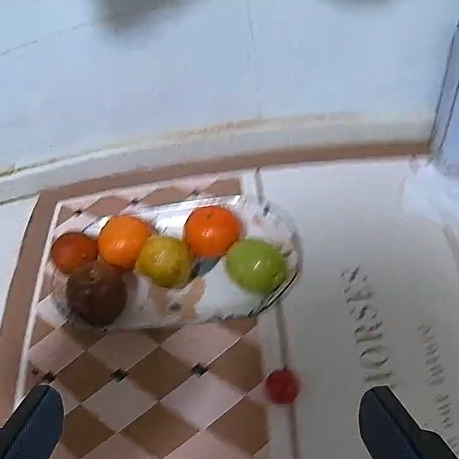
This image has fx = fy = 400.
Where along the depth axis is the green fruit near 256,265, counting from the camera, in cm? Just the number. 37.0
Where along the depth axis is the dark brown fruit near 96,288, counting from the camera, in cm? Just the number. 37.5
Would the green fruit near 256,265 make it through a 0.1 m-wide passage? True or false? True.
